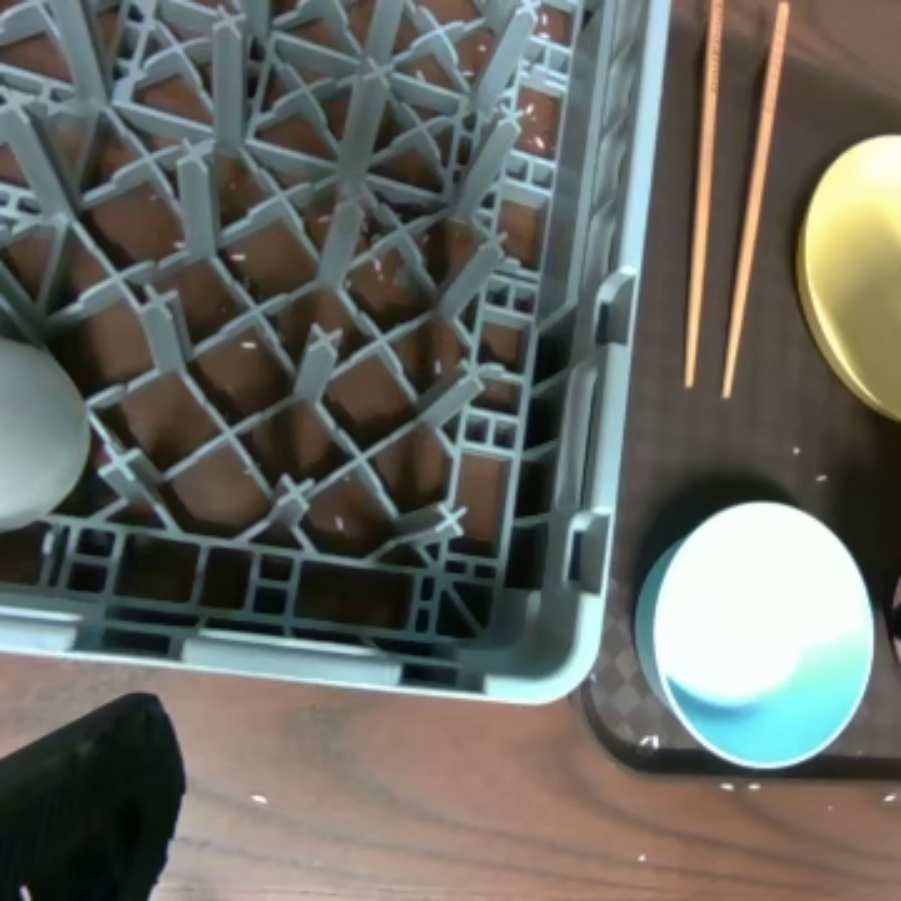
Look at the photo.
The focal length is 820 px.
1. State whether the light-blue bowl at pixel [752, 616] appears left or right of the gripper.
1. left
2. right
2
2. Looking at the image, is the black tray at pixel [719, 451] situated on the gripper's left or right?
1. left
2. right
2
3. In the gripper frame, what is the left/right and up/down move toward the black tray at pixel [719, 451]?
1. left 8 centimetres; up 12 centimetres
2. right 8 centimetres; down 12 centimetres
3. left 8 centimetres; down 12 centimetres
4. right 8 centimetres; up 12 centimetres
2
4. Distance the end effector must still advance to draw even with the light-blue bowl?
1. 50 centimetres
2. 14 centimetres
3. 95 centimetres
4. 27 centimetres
4
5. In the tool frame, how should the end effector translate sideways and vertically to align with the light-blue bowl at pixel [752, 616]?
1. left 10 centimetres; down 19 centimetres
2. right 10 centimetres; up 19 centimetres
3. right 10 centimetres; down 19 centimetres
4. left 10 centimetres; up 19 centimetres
3
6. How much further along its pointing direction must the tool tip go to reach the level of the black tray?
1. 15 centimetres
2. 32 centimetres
2
